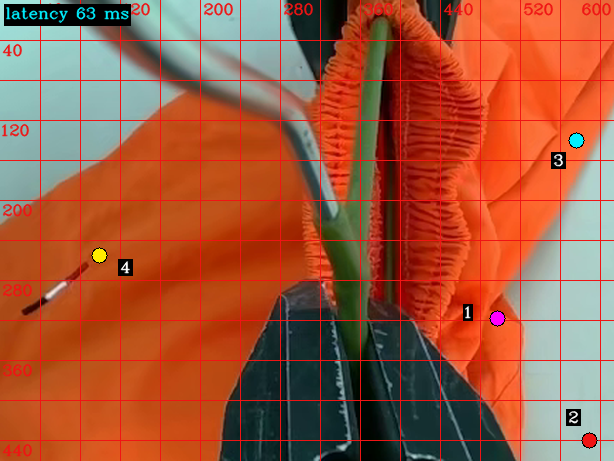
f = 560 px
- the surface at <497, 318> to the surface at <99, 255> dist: 17.4 centimetres.
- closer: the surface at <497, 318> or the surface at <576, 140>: The surface at <497, 318>.
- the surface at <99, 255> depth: 24.1 centimetres.
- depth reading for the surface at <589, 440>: 24.0 centimetres.
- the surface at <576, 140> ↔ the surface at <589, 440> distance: 14.0 centimetres.
